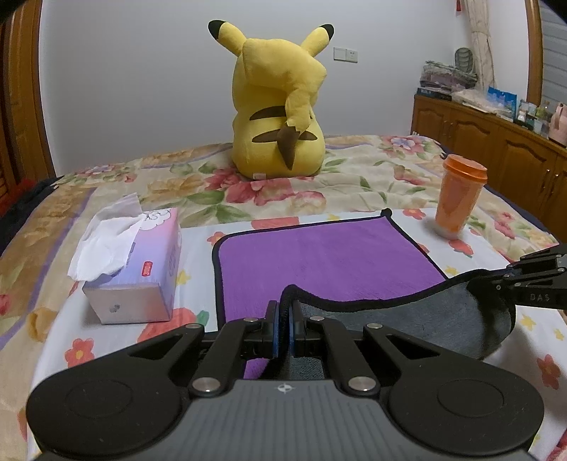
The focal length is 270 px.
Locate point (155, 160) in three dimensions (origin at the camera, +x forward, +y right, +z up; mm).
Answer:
(742, -423, 273)

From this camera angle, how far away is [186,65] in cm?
115.8

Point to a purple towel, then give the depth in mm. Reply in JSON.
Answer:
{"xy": [319, 259], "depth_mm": 342}

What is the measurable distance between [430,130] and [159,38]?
6.026 feet

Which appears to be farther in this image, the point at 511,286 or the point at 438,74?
the point at 438,74

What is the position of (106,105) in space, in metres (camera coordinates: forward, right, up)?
(1.129, -1.079, 0.836)

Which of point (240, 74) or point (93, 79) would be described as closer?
point (240, 74)

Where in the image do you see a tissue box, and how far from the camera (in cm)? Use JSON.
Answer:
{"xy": [142, 262], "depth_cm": 23.7}

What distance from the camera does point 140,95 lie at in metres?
1.17

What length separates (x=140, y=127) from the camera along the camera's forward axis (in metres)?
1.29

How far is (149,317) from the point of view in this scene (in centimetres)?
24.2

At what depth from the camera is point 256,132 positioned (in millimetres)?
563

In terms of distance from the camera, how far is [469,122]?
3.818 feet

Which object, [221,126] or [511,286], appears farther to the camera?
[221,126]

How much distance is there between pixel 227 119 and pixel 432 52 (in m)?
1.62

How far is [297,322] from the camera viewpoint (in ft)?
0.35

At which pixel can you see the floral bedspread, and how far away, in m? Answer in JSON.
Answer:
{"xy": [354, 177], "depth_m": 0.636}

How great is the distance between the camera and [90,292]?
0.21m

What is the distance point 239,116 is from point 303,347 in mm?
635

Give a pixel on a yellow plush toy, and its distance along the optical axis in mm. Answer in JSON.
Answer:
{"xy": [280, 106], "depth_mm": 543}

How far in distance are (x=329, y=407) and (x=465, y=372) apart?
0.134 ft
